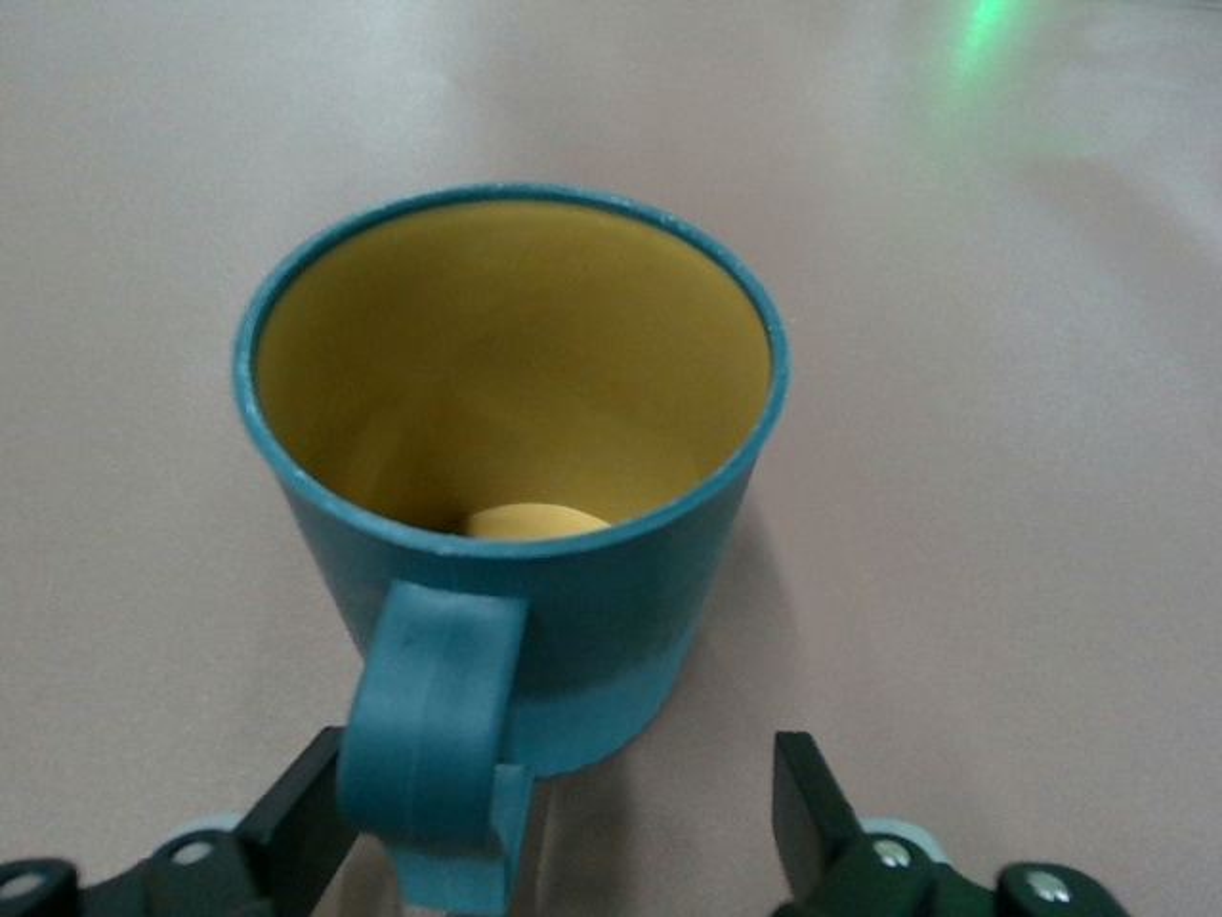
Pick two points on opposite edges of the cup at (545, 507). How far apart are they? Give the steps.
Real span ≈ 11.5 cm
Edge pixels: (464, 187), (609, 754)
Span in pixels = √((609 − 464)² + (754 − 187)²) = 585 px
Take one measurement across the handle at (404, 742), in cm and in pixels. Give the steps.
Real span ≈ 1.7 cm
Edge pixels: (344, 734), (498, 756)
Span in pixels = √((498 − 344)² + (756 − 734)²) = 156 px
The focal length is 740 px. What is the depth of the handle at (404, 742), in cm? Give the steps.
Depth = focal length × real span ÷ span in pixels = 740 × 1.7 ÷ 156 = 8.1 cm
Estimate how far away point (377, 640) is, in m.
0.089
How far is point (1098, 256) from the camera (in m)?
0.319
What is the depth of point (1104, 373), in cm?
26.6
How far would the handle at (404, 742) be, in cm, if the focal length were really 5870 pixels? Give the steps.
Depth = focal length × real span ÷ span in pixels = 5870 × 1.7 ÷ 156 = 64.0 cm
